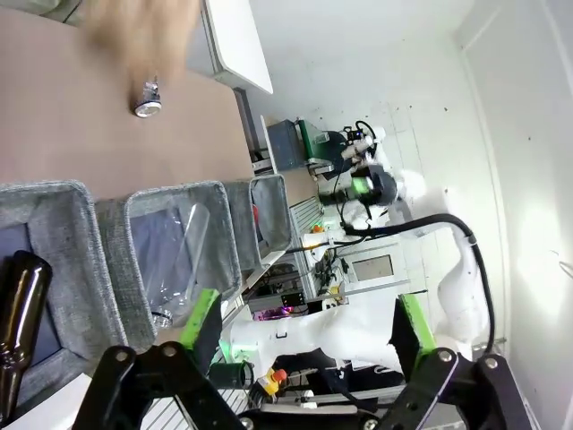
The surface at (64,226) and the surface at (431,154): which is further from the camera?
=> Measured from the camera, the farther of the surface at (64,226) and the surface at (431,154) is the surface at (431,154).
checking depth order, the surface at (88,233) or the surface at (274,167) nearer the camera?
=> Between the surface at (88,233) and the surface at (274,167), the one that comes first in depth is the surface at (88,233).
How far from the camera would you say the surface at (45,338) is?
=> The z-distance from the camera to the surface at (45,338) is 0.316 m.
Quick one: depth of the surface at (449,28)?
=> The surface at (449,28) lies at roughly 2.824 m from the camera.
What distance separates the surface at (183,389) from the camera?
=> The z-distance from the camera to the surface at (183,389) is 0.082 m.
